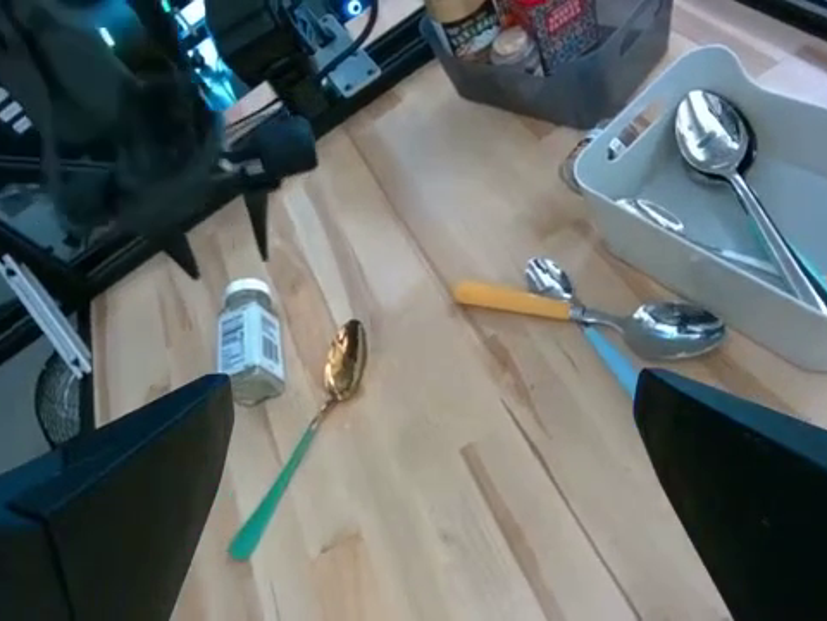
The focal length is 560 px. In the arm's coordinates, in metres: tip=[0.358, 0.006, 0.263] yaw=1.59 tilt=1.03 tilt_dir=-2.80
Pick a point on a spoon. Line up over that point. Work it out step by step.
Spoon: pixel (347, 359)
Where the gripper would land: (644, 584)
Error right in the picture ~ -0.181 m
Error up in the picture ~ 0.169 m
Picture right, in the arm's axes = (cos(yaw), sin(yaw)) = (cos(1.59), sin(1.59)) = (-0.019, 1.000)
Picture up, in the arm's axes = (-sin(yaw), cos(yaw)) = (-1.000, -0.019)
Move = error right * picture right + error up * picture up = -0.181 * (-0.019, 1.000) + 0.169 * (-1.000, -0.019) = (-0.166, -0.184) m
New position = tip + move = (0.358, 0.006) + (-0.166, -0.184) = (0.192, -0.178) m
Length of the move = sqrt((-0.166)**2 + (-0.184)**2) = 0.248 m
Lined up before moving (within 0.02 m)? 0.248 >= 0.02, so no
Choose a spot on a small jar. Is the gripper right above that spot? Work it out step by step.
Small jar: pixel (250, 345)
Where the gripper would land: (644, 584)
Error right in the picture ~ -0.262 m
Error up in the picture ~ 0.191 m
Picture right, in the arm's axes = (cos(yaw), sin(yaw)) = (cos(1.59), sin(1.59)) = (-0.019, 1.000)
Picture up, in the arm's axes = (-sin(yaw), cos(yaw)) = (-1.000, -0.019)
Move = error right * picture right + error up * picture up = -0.262 * (-0.019, 1.000) + 0.191 * (-1.000, -0.019) = (-0.186, -0.266) m
New position = tip + move = (0.358, 0.006) + (-0.186, -0.266) = (0.172, -0.260) m
Length of the move = sqrt((-0.186)**2 + (-0.266)**2) = 0.325 m
Lined up (within 0.02 m)? 0.325 >= 0.02, so no
